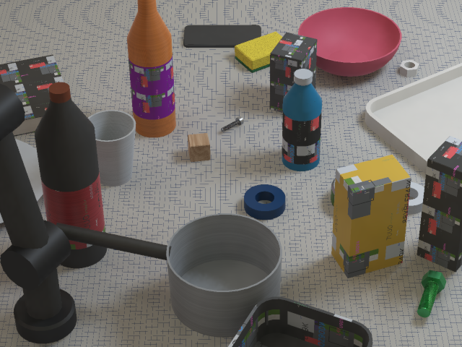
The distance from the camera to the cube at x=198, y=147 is two hundred six centimetres.
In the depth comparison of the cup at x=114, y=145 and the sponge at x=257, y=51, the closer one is the cup.
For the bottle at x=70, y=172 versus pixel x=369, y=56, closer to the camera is the bottle at x=70, y=172.
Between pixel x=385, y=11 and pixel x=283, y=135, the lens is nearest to pixel x=283, y=135.
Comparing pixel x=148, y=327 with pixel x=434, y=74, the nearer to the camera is pixel x=148, y=327.
